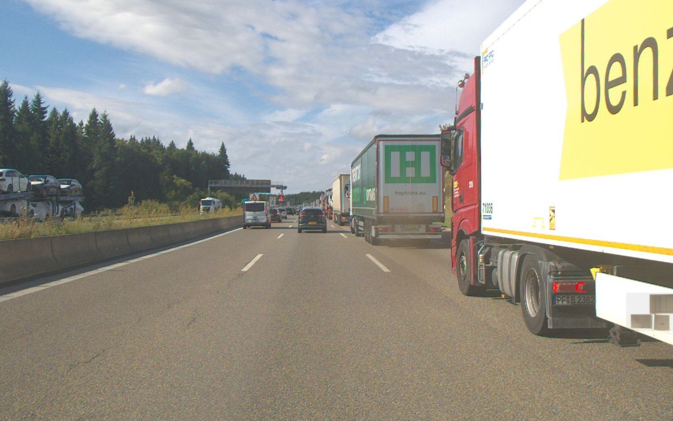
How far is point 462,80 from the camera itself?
12502 mm

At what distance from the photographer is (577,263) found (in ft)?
25.1

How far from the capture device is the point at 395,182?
2444 centimetres

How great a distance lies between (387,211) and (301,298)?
13.5m

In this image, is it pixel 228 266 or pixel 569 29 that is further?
pixel 228 266

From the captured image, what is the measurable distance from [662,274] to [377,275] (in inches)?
358

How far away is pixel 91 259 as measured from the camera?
19.2 metres

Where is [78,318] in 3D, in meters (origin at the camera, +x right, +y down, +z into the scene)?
(-3.63, 1.45, 9.31)

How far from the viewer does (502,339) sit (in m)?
7.95

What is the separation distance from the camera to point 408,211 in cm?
2442

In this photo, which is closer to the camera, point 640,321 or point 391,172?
point 640,321

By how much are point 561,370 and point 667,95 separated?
262cm

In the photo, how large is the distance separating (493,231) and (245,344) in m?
4.35

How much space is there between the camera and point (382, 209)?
24396 mm

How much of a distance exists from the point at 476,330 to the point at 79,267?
12817 millimetres

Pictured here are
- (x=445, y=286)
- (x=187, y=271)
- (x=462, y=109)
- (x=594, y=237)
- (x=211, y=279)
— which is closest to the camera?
(x=594, y=237)

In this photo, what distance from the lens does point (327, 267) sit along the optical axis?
56.2 ft

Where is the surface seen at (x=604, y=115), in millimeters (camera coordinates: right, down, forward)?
(2490, -836, 6210)

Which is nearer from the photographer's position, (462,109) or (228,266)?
(462,109)

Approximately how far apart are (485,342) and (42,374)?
15.4 ft

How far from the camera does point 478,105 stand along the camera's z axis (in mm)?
11012

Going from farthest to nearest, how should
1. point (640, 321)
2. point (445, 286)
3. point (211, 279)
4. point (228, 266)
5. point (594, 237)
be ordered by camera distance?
point (228, 266), point (211, 279), point (445, 286), point (594, 237), point (640, 321)

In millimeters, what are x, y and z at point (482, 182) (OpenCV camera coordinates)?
(2385, -440, 10896)
